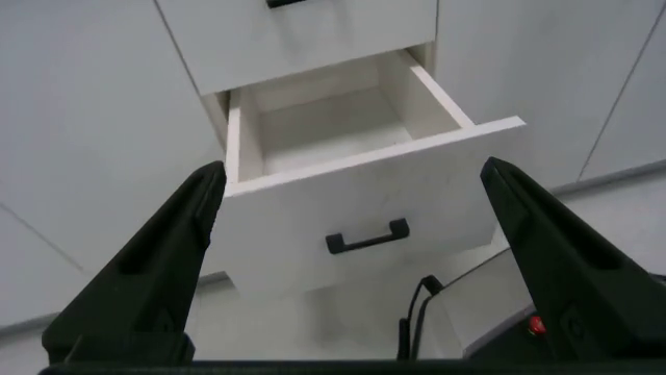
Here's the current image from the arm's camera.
1. Check whether the distance from the camera to the spot at (483,97) is below 13 in.
nope
2. Nearer to camera: the spot at (562,41), or the pulled-out white drawer located at (311,208)?
the pulled-out white drawer located at (311,208)
3. What depth would a depth sensor at the camera report for the spot at (337,268)?
18.1 in
4. Along the viewing direction, how far away is the spot at (270,44)?
18.6 in
5. the depth at the spot at (135,149)?
21.4 in
